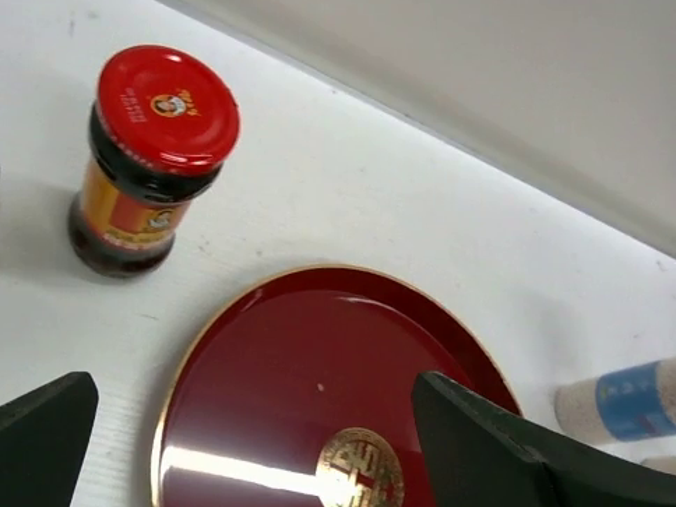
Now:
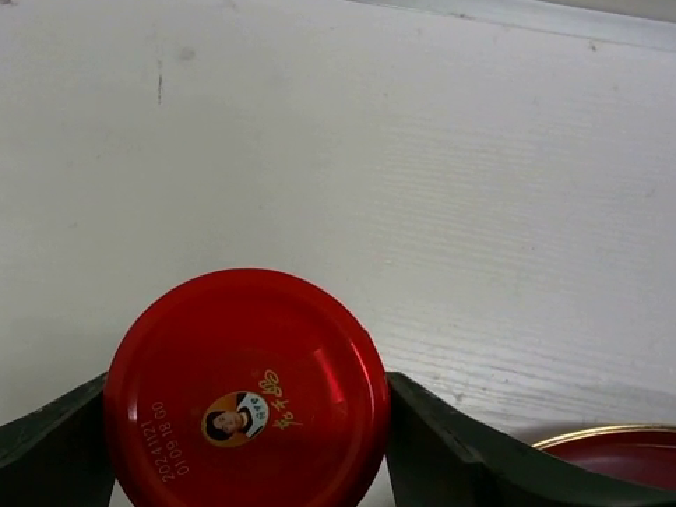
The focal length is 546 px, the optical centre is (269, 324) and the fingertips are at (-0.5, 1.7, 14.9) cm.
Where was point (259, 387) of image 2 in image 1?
[180, 96]
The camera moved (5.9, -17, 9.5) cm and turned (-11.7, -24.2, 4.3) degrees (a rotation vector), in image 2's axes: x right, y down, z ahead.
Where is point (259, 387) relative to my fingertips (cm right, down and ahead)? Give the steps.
Same point in image 1: (180, 96)
Lens distortion: small
Without the rotation = (180, 96) rotated by (11.7, 24.2, -4.3) degrees = (394, -56)
Parallax in y = -56 − 387 = -443 px
Pixels from centre = -56 − 324 = -380 px
Depth = (focal length × move down − pixels from centre × move ahead) ÷ parallax = (546 × (-17) − (-380) × 9.5) ÷ (-443) = (-9282 − (-3610)) ÷ (-443) = -5672 ÷ (-443) = 12.8 cm
Right of the camera = (x − centre x) × depth ÷ focal length = (259 − 269) × 12.8 ÷ 546 = -0.2 cm
Down from the camera = (y − centre y) × depth ÷ focal length = (387 − 324) × 12.8 ÷ 546 = 1.5 cm
From the fingertips = (right, down, depth) − fingertips = (-0.2, 1.5, 12.8) − (-0.5, 1.7, 14.9) = (0.3, -0.2, -2.1) cm
Would closing now pinch that exact spot? maybe
